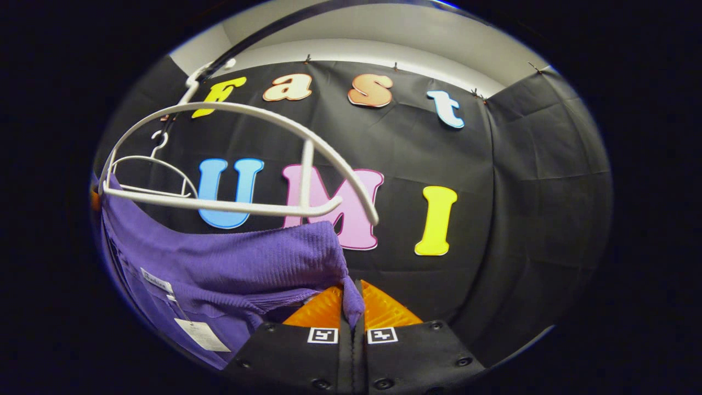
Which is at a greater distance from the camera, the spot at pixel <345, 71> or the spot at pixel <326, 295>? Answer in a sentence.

It would be the spot at pixel <345, 71>.

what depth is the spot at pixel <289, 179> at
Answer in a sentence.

Its depth is about 584 millimeters.

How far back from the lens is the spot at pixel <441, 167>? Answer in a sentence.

The spot at pixel <441, 167> sits about 648 millimeters away.

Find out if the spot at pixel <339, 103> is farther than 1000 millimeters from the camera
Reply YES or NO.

NO

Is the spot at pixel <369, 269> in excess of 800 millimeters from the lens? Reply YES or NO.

NO

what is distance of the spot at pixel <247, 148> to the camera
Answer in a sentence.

I'd say 580 millimeters.

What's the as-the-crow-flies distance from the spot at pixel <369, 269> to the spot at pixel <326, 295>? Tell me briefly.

Straight line: 521 millimeters.

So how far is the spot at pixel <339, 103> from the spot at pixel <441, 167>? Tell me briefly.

Approximately 523 millimeters.

